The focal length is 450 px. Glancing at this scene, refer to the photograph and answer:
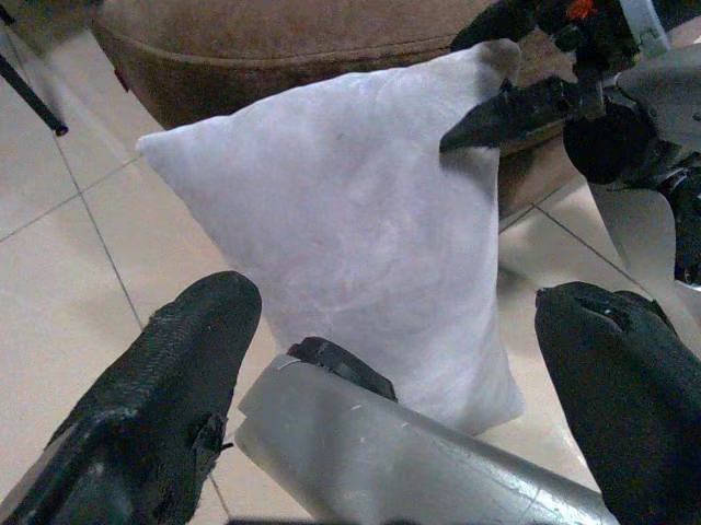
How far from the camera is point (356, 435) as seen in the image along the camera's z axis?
0.673ft

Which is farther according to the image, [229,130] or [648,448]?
[229,130]

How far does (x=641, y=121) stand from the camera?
331mm

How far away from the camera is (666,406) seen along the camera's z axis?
6.4 centimetres

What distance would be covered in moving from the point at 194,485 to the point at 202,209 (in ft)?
0.972

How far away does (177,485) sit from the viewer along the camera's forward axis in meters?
0.067

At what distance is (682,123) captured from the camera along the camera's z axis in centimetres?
30.5

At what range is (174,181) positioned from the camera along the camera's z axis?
34.3 cm

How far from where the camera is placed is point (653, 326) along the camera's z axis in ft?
0.242

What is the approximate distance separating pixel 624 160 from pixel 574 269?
280 mm

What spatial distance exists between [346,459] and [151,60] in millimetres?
373

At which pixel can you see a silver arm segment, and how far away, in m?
[385,459], 0.188 m

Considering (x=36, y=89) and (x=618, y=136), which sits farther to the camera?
(x=36, y=89)

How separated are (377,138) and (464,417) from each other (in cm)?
31.3

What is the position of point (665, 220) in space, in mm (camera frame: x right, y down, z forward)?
(267, -39, 380)

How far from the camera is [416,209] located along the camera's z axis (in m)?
0.318

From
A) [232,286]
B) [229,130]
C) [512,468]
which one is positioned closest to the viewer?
[232,286]

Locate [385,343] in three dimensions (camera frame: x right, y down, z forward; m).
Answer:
(0.025, 0.067, 0.375)
